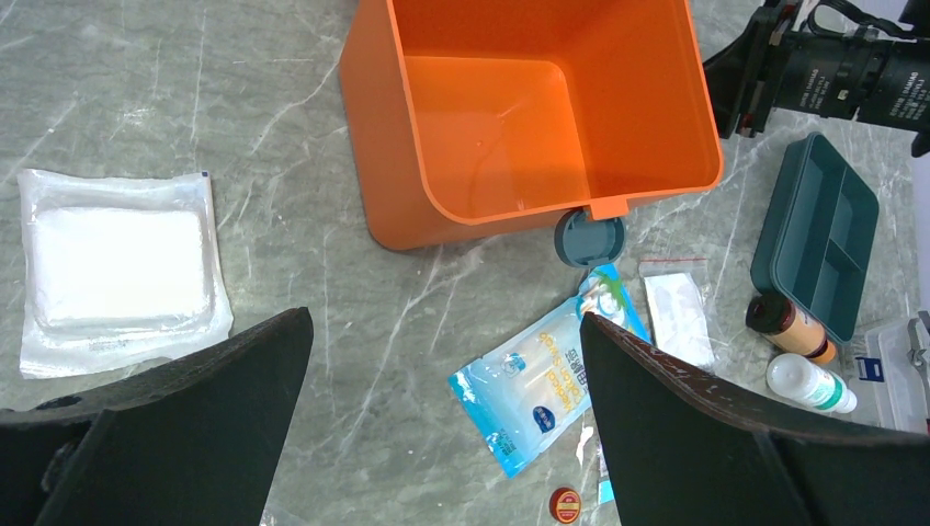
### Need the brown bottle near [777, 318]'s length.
0.110 m

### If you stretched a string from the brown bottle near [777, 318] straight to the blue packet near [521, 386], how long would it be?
0.293 m

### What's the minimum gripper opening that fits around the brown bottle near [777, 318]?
0.043 m

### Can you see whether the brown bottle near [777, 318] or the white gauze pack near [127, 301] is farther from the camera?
the brown bottle

